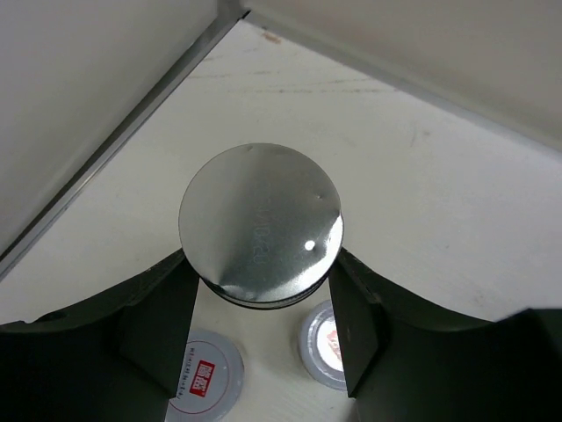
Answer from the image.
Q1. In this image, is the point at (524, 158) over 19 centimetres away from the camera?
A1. Yes.

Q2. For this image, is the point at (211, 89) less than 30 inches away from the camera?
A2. Yes.

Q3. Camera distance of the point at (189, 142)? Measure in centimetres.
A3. 40.6 centimetres.

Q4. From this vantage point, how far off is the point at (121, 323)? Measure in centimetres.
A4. 7.8 centimetres.

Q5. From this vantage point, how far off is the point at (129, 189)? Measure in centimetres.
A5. 38.1 centimetres.

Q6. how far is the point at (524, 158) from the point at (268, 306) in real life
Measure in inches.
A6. 17.0 inches.

